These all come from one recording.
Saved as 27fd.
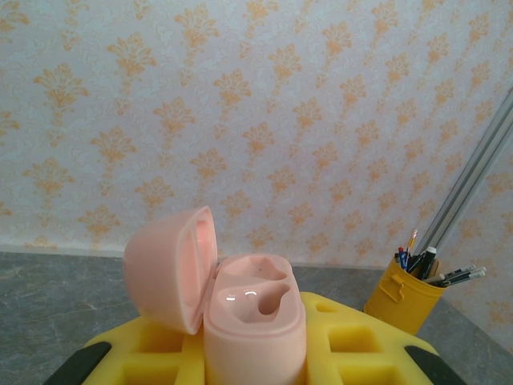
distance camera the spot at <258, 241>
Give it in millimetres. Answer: approx. 617 mm
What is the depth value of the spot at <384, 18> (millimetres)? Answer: approx. 511 mm
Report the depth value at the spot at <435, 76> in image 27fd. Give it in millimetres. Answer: approx. 602 mm
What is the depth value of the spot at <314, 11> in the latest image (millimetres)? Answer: approx. 466 mm
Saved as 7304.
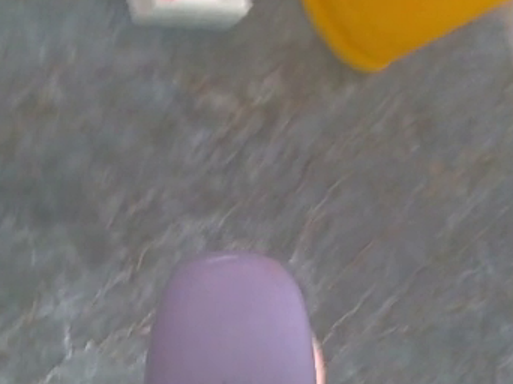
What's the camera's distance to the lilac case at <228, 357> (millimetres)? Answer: approx. 61 mm
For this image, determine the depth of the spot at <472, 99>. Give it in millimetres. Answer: approx. 450 mm
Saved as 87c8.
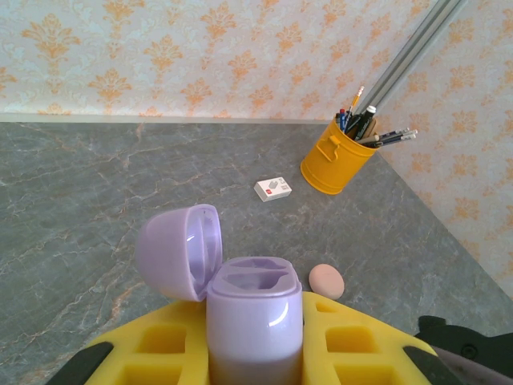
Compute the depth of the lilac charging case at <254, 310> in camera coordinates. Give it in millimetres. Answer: approx. 61 mm
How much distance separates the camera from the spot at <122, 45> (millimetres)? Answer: approx. 429 mm
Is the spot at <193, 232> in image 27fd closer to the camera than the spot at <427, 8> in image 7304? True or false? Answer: true
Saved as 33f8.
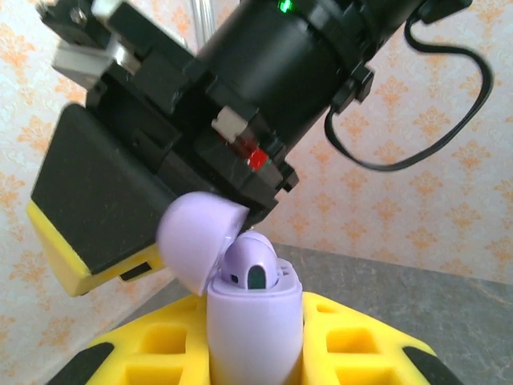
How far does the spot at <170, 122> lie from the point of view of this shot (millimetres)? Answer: approx. 99 mm
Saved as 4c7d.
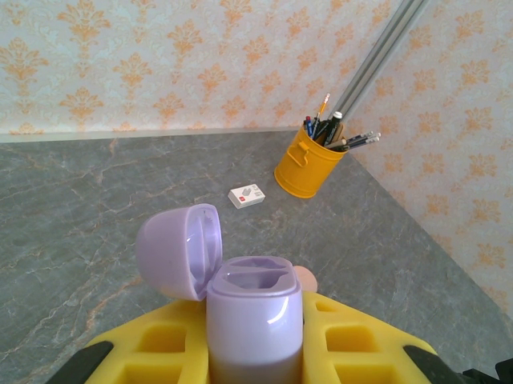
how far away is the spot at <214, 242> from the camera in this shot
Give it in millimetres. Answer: approx. 90 mm
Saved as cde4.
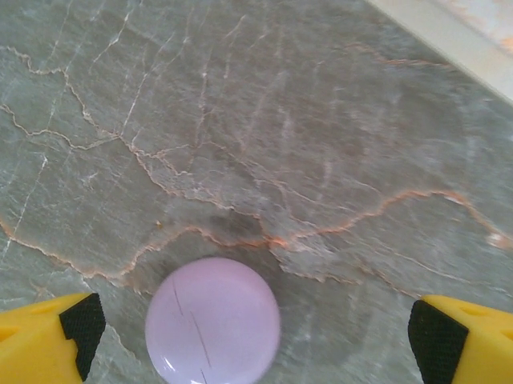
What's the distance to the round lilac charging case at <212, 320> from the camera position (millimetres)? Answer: approx. 111 mm
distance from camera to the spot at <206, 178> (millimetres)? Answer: approx. 136 mm
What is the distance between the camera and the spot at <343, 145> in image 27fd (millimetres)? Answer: approx. 594 mm
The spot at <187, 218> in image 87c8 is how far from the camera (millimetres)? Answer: approx. 73 mm
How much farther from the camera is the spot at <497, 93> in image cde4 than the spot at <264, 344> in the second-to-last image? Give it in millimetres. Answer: 83 mm
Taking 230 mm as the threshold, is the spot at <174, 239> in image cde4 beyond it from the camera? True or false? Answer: false
